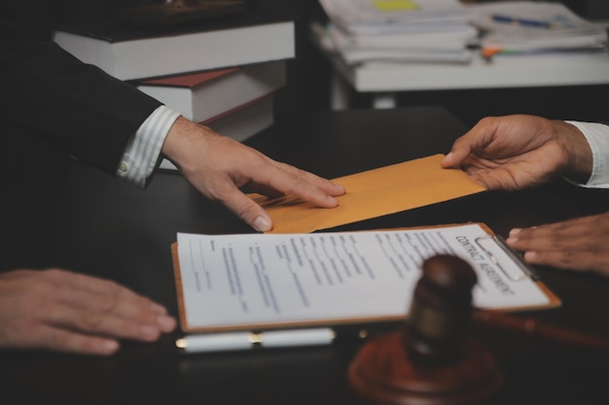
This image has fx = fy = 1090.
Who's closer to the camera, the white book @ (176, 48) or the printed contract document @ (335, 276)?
The printed contract document.

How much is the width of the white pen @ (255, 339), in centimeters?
1.0 cm.

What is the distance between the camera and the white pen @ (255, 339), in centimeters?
78.6 cm.

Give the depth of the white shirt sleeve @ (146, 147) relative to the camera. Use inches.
42.0 in.

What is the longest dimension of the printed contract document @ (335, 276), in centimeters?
27.9 cm.

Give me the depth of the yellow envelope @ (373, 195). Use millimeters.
1025 mm.

